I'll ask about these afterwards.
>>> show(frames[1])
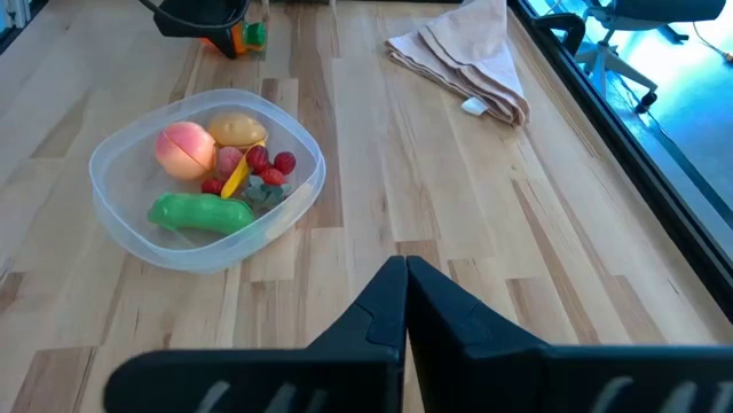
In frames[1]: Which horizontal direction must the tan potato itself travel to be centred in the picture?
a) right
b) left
a
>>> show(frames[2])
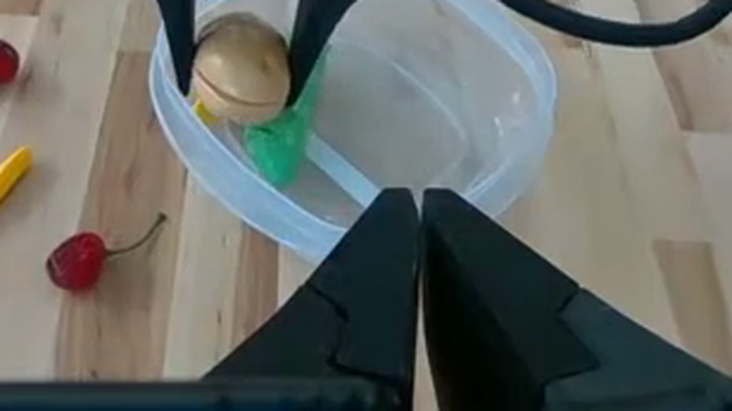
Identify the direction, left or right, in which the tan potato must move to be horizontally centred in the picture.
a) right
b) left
a
